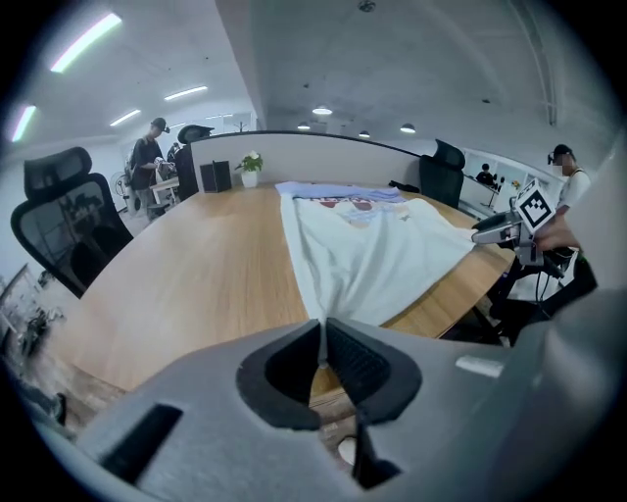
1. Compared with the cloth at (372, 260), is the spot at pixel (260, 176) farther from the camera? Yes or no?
Yes
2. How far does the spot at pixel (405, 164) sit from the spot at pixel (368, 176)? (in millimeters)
Roughly 310 millimeters
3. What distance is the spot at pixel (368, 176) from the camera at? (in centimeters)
Roughly 83.4 centimeters
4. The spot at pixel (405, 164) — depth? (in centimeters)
Roughly 84.6 centimeters
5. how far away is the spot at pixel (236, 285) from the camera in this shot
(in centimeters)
Roughly 14.5 centimeters
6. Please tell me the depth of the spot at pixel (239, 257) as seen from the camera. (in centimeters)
Roughly 18.5 centimeters
